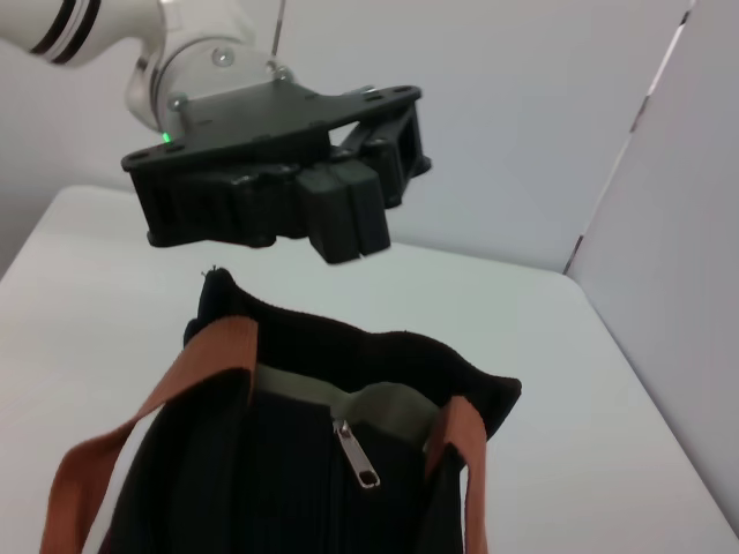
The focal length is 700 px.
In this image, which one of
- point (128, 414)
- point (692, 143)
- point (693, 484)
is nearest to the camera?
point (128, 414)

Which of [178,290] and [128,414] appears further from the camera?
[178,290]

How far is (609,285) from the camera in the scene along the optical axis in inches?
31.11

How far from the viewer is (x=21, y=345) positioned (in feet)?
1.71

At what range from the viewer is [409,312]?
699 millimetres

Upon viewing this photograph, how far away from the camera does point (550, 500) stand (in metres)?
0.53

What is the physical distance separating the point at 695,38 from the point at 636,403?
1.207ft

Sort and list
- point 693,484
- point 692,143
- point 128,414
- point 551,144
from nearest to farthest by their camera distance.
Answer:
point 128,414 < point 693,484 < point 692,143 < point 551,144

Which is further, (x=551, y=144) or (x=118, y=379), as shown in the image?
(x=551, y=144)

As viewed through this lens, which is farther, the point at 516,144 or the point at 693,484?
the point at 516,144

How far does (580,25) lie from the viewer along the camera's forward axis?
71.4 cm

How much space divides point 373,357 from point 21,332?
340mm

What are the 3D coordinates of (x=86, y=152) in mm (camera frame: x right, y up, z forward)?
(-302, 131, 731)

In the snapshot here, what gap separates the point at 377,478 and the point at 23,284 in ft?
1.42

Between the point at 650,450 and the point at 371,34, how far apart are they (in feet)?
1.54

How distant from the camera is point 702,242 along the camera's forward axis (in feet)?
2.15

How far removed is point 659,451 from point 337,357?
41.3 cm

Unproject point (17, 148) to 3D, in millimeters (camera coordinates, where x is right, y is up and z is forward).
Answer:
(-367, 133, 720)

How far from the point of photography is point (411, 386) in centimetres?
32.1

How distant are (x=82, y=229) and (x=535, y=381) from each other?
1.480 feet

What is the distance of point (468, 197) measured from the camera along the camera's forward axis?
31.82 inches

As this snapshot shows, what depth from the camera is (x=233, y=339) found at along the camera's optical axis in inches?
10.81

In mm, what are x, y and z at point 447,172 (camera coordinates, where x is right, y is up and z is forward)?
(79, 120, 788)
